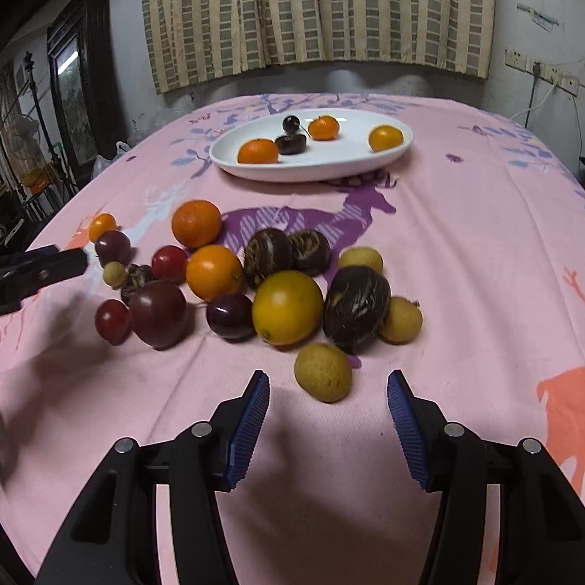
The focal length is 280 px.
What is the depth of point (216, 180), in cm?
28.5
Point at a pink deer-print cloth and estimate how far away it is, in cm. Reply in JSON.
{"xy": [541, 340], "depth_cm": 13.9}
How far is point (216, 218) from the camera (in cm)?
20.6
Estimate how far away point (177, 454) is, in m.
0.061
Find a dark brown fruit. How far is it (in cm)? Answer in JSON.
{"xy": [159, 307], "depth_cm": 13.7}
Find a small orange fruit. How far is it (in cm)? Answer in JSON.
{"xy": [196, 220], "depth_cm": 19.4}
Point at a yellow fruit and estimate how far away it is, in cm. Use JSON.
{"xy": [288, 301], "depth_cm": 13.5}
